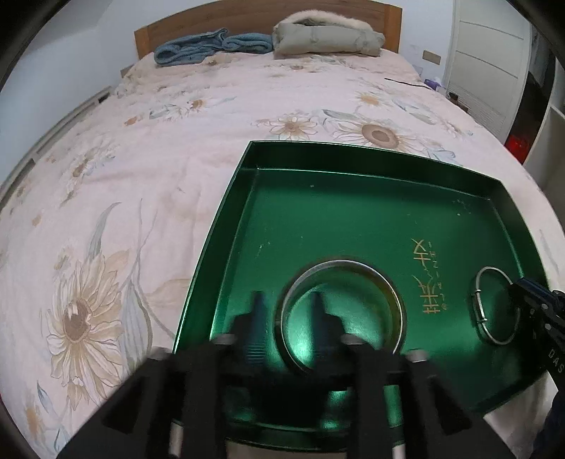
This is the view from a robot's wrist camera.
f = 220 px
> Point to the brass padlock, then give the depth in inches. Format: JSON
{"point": null, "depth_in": null}
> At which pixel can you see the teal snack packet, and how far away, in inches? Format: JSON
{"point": null, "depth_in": null}
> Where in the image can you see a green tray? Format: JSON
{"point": [353, 212]}
